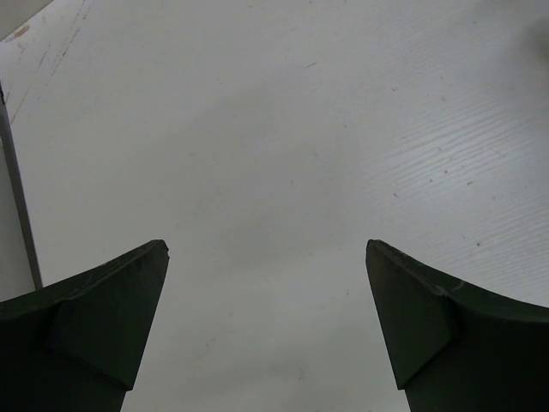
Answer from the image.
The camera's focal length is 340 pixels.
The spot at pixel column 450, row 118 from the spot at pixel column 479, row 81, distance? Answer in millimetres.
36mm.

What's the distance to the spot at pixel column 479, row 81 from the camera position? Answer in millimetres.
271mm.

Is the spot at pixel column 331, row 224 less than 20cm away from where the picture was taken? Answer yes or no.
No.

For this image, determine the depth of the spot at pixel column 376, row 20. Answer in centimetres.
30.3cm.

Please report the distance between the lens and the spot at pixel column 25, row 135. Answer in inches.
17.5in.

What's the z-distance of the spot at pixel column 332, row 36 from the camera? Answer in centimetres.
31.6cm.

